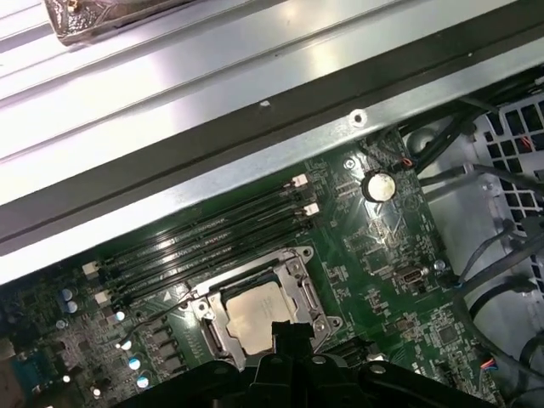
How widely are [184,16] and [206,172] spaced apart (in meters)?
0.226

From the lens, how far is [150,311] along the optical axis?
237 millimetres

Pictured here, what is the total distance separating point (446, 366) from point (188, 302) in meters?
0.200

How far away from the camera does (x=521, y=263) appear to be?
10.47 inches

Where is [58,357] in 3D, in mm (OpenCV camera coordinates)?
(-150, 105, 234)

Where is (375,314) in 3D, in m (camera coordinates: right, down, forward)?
(0.077, 0.079, 0.249)

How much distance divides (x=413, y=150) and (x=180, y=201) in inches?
8.84

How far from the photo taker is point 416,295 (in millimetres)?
251

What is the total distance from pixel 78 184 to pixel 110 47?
0.218 metres

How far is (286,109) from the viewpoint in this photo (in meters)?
0.090

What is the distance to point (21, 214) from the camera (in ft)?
0.282

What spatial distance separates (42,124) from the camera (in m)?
0.251

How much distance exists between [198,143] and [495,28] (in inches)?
3.51

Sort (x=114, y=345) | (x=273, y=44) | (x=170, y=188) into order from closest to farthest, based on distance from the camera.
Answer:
(x=170, y=188) → (x=114, y=345) → (x=273, y=44)

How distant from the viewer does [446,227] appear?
10.45 inches

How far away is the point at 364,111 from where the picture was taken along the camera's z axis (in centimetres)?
9.2

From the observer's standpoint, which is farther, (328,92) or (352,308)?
(352,308)

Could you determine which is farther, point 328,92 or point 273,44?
point 273,44

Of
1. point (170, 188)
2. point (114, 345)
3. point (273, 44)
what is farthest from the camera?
point (273, 44)

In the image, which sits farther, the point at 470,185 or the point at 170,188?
the point at 470,185

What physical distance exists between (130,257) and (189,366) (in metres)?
0.089

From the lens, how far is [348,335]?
9.76 inches

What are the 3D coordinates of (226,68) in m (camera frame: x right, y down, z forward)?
(-0.036, -0.110, 0.263)
